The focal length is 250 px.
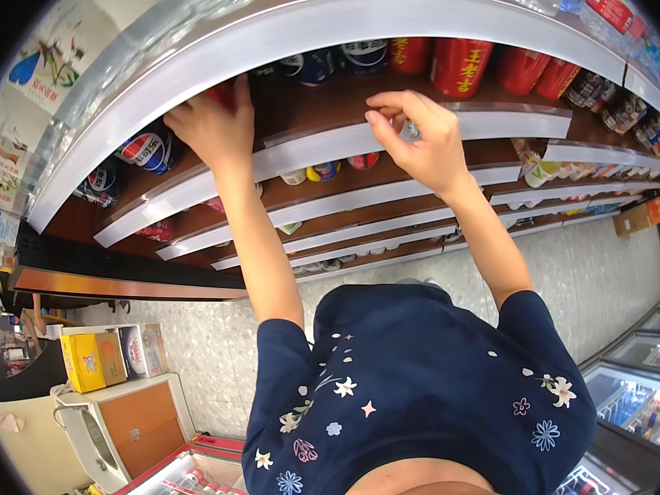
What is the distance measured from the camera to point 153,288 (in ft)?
5.187

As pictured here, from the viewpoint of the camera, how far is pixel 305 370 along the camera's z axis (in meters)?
0.277

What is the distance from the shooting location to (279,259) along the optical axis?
0.310m

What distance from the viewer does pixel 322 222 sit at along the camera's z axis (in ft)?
2.438

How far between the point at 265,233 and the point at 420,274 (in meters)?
1.318

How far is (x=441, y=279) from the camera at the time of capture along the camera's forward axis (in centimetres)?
138.5

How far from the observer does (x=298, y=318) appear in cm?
34.8

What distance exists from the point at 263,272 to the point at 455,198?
235 millimetres

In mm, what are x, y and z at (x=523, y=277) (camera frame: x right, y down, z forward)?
(264, 37, 270)

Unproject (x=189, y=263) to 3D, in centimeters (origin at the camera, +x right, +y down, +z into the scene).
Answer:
(-47.5, 4.5, 75.5)

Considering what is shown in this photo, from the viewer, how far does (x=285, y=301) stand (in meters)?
0.326

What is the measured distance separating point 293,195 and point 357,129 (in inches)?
11.68

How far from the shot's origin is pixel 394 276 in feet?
4.912

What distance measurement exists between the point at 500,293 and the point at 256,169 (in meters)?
0.387

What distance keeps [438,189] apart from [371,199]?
10.07 inches

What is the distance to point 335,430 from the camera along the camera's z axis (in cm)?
19.0

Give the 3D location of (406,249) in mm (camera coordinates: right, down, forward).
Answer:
(391, 6, 1262)

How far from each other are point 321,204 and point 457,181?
0.987 feet
